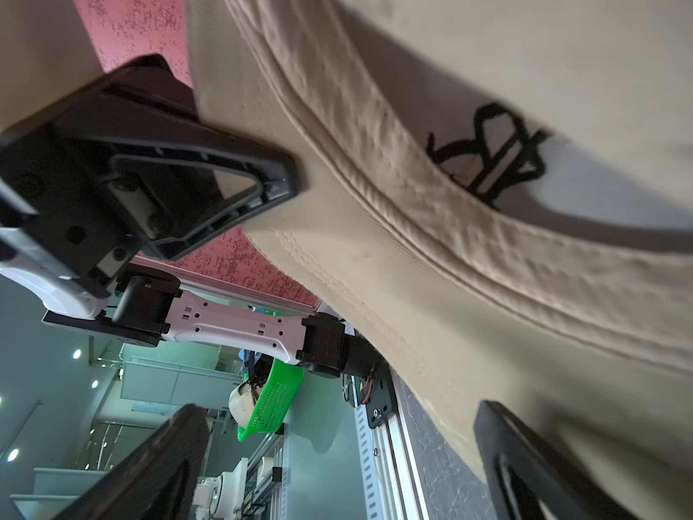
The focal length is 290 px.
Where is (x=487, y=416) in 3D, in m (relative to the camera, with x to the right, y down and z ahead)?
(0.044, 0.045, 0.093)

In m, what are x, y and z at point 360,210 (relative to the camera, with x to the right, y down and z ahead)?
(0.005, -0.016, 0.103)

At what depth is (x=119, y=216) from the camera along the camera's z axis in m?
0.124

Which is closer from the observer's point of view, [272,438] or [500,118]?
[500,118]

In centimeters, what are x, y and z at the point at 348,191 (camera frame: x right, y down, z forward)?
(0.0, -2.1, 9.6)

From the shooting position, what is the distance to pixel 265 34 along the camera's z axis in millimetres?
74

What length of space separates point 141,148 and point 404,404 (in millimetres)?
436

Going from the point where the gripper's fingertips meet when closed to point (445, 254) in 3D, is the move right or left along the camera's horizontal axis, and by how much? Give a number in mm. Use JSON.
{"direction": "right", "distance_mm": 34}

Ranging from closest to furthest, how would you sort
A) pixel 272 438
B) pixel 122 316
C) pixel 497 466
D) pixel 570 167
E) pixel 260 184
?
pixel 570 167 < pixel 497 466 < pixel 260 184 < pixel 122 316 < pixel 272 438

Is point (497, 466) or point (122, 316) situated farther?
point (122, 316)

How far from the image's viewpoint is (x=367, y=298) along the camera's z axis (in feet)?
0.452

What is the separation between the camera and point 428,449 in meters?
0.373

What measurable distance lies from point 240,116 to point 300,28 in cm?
3.5

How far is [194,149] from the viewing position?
0.324ft

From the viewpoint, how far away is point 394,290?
0.122 meters

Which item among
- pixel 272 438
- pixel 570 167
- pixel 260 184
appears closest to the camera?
pixel 570 167

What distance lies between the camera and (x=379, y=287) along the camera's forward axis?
12.7 cm

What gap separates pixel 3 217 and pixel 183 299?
1.106 ft

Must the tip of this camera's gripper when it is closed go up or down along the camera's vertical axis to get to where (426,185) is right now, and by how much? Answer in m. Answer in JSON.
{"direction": "up", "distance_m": 0.070}

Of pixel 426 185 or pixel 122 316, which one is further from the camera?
pixel 122 316

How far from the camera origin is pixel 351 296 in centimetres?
14.5

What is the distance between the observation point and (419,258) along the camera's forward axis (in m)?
0.100

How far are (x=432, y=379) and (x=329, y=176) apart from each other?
0.092 metres

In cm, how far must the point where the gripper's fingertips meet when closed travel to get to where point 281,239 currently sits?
7.8

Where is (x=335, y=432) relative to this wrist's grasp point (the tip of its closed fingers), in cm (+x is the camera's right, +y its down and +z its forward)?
(-2.1, 27.0, 48.8)

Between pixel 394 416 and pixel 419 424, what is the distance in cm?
5.2

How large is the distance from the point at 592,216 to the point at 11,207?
17.2 cm
